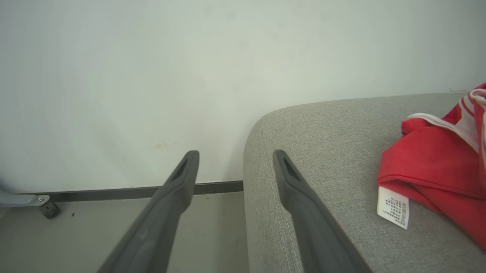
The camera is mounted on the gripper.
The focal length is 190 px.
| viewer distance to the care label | 6 in. |
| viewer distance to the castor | 23 in. |
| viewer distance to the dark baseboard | 25 in. |
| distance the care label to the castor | 36 in. |
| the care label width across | 1 in. |
